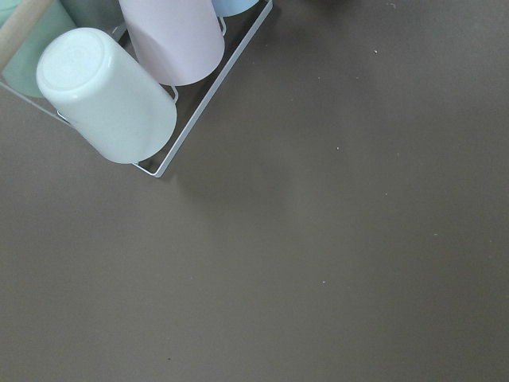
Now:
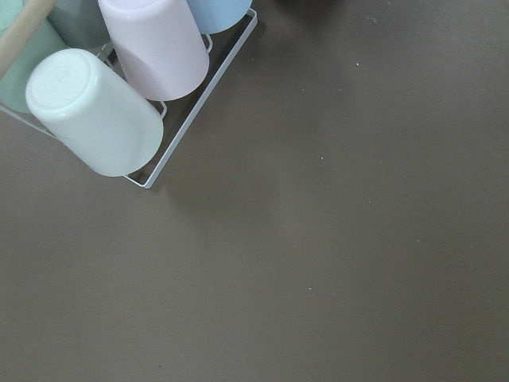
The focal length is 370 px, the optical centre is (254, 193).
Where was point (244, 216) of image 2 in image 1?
[257, 207]
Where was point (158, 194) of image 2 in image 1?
[169, 183]
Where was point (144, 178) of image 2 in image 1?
[154, 167]
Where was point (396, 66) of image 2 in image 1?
[416, 54]
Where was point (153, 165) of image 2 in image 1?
[164, 153]
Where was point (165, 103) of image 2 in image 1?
[176, 88]
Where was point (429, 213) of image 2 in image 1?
[447, 206]
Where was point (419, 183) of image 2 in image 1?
[438, 175]
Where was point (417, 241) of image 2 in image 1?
[435, 235]
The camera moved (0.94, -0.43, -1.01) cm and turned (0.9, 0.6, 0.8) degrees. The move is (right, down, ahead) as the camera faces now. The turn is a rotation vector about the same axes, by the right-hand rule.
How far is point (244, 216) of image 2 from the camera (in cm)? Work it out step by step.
Match in image 1: (257, 207)
Lens distortion: small
Corrected for the turn = (257, 207) rotated by (-0.9, -0.6, -0.8) degrees = (253, 213)
Disparity in x = 253 - 244 = 9 px, too small to triangulate
Depth ≈ 38.7 cm
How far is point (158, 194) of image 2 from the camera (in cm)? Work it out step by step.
Match in image 1: (169, 183)
Lens distortion: small
Corrected for the turn = (169, 183) rotated by (-0.9, -0.6, -0.8) degrees = (165, 190)
Disparity in x = 165 - 158 = 7 px, too small to triangulate
Depth ≈ 39.7 cm
